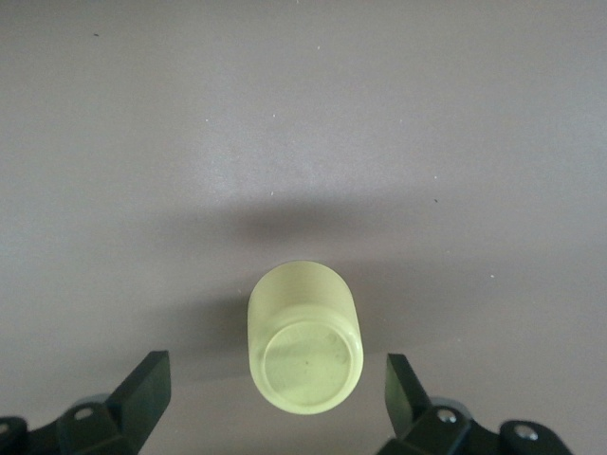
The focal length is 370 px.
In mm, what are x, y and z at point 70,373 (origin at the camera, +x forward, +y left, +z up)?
(258, 167, -103)

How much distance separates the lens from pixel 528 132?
259mm

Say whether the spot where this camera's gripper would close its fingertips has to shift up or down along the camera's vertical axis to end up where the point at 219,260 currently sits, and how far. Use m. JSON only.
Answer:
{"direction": "up", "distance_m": 0.038}

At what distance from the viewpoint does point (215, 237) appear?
25.5cm

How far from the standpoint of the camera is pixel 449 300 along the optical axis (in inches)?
10.43

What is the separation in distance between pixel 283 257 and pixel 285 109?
0.102m

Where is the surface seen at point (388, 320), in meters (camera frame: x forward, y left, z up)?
(0.264, -0.060, -0.066)

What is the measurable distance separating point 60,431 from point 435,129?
25.6cm

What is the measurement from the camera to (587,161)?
262 millimetres

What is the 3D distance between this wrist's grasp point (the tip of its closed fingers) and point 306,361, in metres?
0.019

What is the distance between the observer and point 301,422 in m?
0.267

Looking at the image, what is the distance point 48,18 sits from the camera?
24.1 centimetres

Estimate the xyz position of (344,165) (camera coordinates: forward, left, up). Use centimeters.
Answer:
(25.5, -2.7, 4.4)

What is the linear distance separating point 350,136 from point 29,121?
0.217m

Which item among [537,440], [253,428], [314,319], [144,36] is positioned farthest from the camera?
[253,428]

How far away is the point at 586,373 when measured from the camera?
272 millimetres

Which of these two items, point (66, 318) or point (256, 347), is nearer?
point (256, 347)

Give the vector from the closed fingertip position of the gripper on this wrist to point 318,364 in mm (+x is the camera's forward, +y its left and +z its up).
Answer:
(15, -17, -6)

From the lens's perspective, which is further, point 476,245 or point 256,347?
point 476,245

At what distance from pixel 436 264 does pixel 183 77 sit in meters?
0.219

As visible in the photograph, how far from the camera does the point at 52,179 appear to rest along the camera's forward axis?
0.813ft

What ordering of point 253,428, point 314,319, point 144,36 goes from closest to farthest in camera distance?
point 314,319 < point 144,36 < point 253,428

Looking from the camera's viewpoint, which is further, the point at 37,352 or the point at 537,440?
the point at 37,352

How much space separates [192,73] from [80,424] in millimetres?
217

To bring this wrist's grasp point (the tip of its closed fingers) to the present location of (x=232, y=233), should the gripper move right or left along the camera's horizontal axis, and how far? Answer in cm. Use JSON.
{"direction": "left", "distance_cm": 4.0}

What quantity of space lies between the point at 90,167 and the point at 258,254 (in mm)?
129

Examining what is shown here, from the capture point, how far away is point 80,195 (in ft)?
0.818
